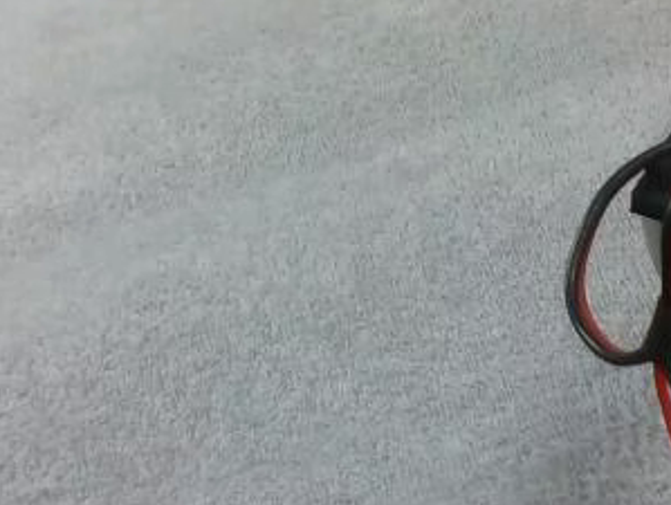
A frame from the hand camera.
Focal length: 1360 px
| estimated depth of the point at (32, 250) | 50.5 centimeters |
| measured depth of the point at (308, 429) | 43.7 centimeters |
| the point at (649, 283) depth value | 44.1 centimeters |
| Euclidean the point at (346, 470)–the point at (308, 429) | 2.0 centimeters |
| the point at (319, 268) camera distance | 47.4 centimeters |
| camera depth of the point at (418, 256) | 46.8 centimeters |
